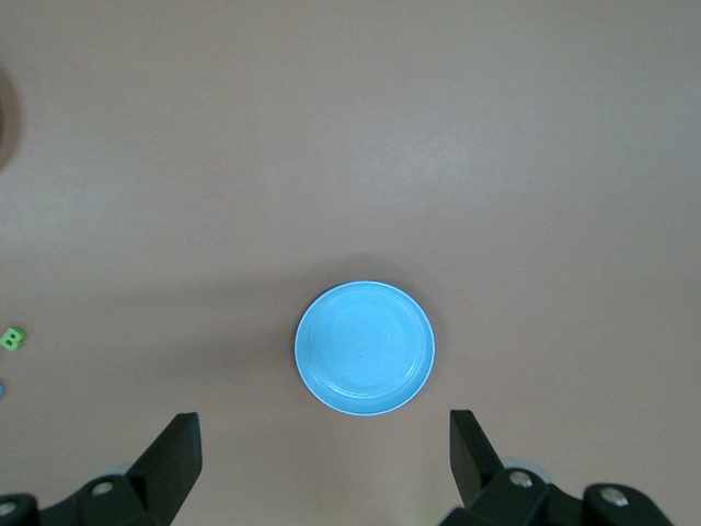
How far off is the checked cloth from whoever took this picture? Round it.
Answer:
I can't see the checked cloth here.
Estimate the distance from the camera to pixel (135, 201). Round it.
Answer:
59 cm.
